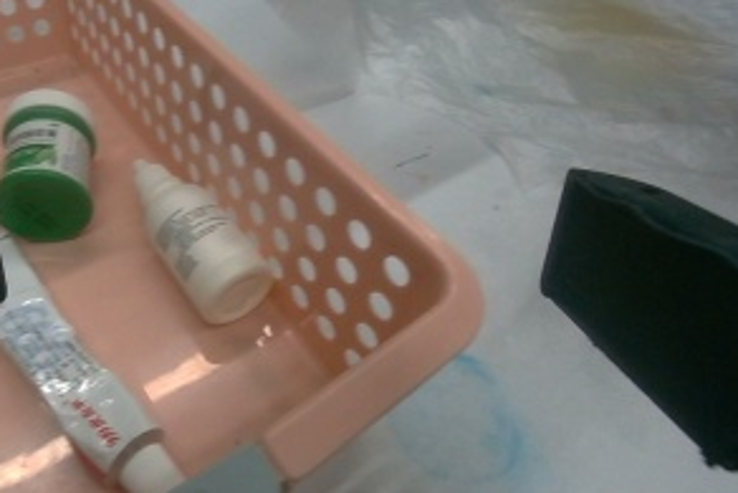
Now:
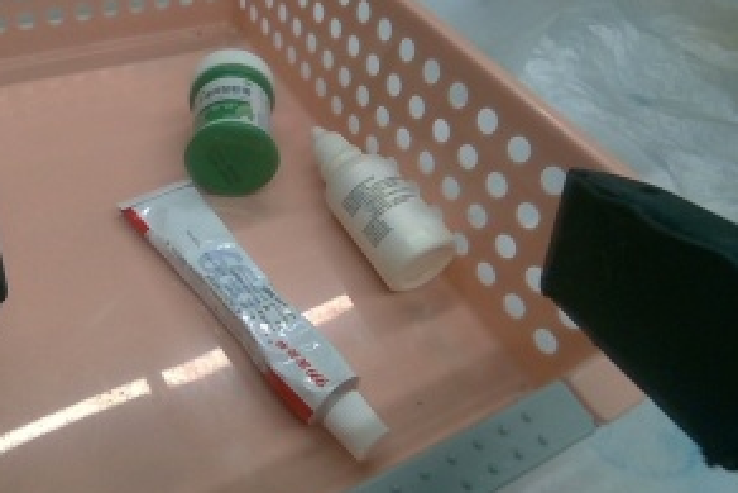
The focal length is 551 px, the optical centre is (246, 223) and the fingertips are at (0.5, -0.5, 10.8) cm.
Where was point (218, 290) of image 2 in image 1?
[15, 352]
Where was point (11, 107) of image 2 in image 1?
out of view
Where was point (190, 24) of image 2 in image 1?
[27, 60]
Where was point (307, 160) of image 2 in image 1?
[138, 193]
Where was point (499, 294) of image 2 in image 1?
[313, 316]
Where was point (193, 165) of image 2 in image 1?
[3, 216]
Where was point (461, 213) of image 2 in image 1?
[269, 237]
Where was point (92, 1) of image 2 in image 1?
out of view
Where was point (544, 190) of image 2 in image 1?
[321, 211]
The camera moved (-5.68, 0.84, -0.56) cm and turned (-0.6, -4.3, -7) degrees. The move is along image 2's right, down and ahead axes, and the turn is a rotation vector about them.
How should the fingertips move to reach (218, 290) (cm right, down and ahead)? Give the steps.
Match in image 1: (15, 352)
Lens distortion: small
Corrected for the turn = (15, 352) rotated by (0.6, 4.3, 7) degrees = (50, 317)
Parallax in x = 50 - 218 = -168 px
Pixels from centre = 50 - 246 = -196 px
Depth = (focal length * move right - pixels from centre * move ahead) / parallax = (551 * (-5.68) - (-196) * (-0.56)) / (-168) = (-3129.68 - 109.76) / (-168) = -3239.44 / (-168) = 19.3 cm
Right of the camera = (x - centre x) * depth / focal length = (218 - 246) * 19.3 / 551 = -1.0 cm
Down from the camera = (y - centre y) * depth / focal length = (290 - 223) * 19.3 / 551 = 2.3 cm
From the fingertips = (right, down, depth) - fingertips = (-1.0, 2.3, 19.3) - (0.5, -0.5, 10.8) = (-1.5, 2.8, 8.5) cm
Would closing now pinch that exact spot? no
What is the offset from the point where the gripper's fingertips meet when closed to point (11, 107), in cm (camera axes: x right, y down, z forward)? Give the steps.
Match in image 1: out of view, so can't triangulate
Depth ~ 27.1 cm
Right of the camera = (x - centre x) * depth / focal length = (11 - 246) * 27.1 / 551 = -11.6 cm
Down from the camera = (y - centre y) * depth / focal length = (107 - 223) * 27.1 / 551 = -5.7 cm
From the fingertips = (right, down, depth) - fingertips = (-11.6, -5.7, 27.1) - (0.5, -0.5, 10.8) = (-12.1, -5.2, 16.3) cm
Would closing now pinch that exact spot? no
